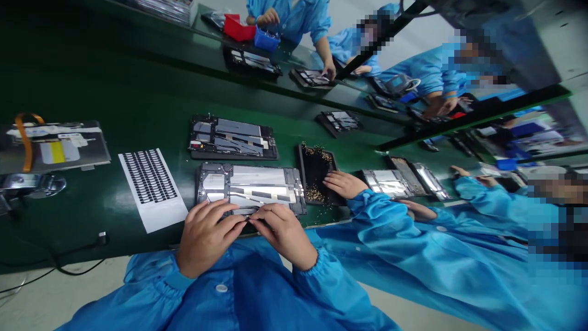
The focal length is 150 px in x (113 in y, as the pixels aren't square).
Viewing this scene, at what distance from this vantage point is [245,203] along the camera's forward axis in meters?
0.281

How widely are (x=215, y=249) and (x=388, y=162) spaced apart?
86.1 centimetres

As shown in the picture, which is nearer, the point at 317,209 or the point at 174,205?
the point at 174,205

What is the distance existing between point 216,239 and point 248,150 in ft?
0.927

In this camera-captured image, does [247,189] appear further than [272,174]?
No

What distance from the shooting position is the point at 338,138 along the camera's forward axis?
722 mm

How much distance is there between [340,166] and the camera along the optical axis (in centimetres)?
62.5

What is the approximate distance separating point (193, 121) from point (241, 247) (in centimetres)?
47.2

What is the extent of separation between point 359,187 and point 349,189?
1.20 inches

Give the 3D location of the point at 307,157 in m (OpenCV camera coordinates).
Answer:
(0.034, -0.032, 0.503)

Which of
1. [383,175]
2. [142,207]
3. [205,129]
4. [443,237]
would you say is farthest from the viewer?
[383,175]

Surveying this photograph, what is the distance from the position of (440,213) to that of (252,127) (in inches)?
30.26

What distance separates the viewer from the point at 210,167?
0.265 meters

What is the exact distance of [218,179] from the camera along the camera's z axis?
0.877 ft

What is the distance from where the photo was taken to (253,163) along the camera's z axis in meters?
0.383

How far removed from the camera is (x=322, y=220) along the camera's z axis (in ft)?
1.418

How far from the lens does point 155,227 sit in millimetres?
199

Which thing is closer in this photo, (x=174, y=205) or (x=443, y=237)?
(x=174, y=205)

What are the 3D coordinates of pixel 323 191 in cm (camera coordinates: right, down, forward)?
(7.9, 10.5, 48.0)

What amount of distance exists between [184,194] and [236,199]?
4.54 inches

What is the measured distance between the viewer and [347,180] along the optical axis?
464mm

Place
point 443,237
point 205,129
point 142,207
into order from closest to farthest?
point 142,207, point 205,129, point 443,237

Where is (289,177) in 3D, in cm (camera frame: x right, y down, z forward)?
(-1.4, 4.0, 37.7)
